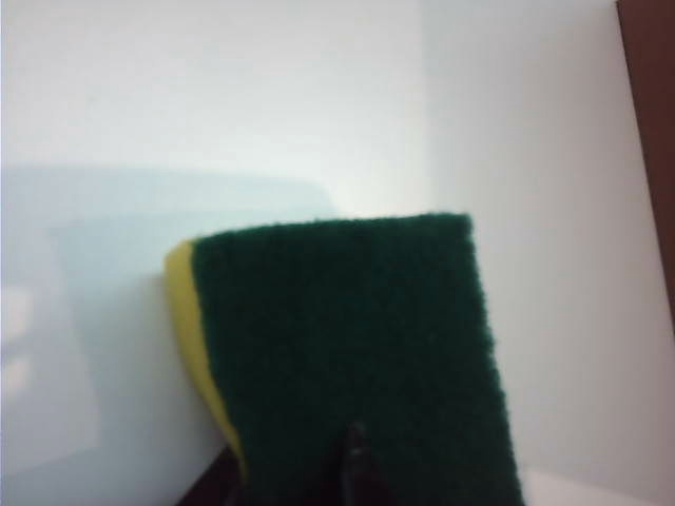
the surface at (x=563, y=297) camera distance: 17 cm
the surface at (x=493, y=178) observed depth: 17 cm
the surface at (x=467, y=59) depth: 17 cm
depth to the surface at (x=352, y=385): 10 cm
distance camera to the surface at (x=232, y=193): 12 cm
Euclidean the surface at (x=493, y=178)–the surface at (x=352, y=385): 10 cm
the surface at (x=143, y=351) depth value: 10 cm
